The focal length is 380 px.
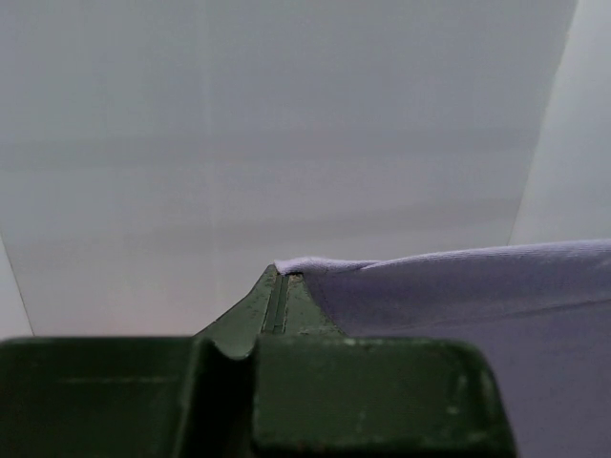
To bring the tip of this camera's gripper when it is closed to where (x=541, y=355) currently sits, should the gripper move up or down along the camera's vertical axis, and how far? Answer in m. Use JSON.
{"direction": "down", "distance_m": 0.045}

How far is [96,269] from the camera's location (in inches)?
29.61

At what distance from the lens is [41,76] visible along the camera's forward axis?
0.605 m

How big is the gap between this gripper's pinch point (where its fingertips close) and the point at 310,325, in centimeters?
6.3

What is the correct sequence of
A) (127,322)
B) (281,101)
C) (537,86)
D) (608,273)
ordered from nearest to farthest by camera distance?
(608,273) → (281,101) → (127,322) → (537,86)

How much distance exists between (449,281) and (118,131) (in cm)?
66.7

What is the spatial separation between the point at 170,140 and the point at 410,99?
0.508 metres

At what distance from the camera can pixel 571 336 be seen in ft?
0.610

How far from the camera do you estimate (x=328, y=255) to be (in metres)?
0.901

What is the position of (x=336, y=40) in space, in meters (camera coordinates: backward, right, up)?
(-0.714, 0.073, 0.368)

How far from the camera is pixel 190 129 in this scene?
70.2 centimetres

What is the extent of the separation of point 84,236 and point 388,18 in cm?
72.7

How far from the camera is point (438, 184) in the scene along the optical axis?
91.6 cm

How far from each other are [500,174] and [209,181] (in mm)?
732

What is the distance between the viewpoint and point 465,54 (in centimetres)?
80.3

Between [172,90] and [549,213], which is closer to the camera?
[172,90]

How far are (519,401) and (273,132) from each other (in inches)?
25.46

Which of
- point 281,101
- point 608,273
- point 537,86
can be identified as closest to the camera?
point 608,273

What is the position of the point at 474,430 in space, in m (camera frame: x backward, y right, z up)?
(-0.030, 0.014, -0.016)

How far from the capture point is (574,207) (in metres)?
0.879

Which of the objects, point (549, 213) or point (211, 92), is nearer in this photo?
point (211, 92)

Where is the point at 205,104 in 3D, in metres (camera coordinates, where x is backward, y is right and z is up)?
(-0.692, -0.171, 0.237)

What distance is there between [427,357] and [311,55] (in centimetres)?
76.3

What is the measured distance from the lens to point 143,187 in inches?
28.28

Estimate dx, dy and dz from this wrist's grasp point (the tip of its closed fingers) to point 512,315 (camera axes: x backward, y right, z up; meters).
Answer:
(-0.029, 0.108, -0.023)

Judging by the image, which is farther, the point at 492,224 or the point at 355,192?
the point at 492,224

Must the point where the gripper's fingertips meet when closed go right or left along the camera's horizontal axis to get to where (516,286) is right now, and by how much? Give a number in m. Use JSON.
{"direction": "right", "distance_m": 0.107}
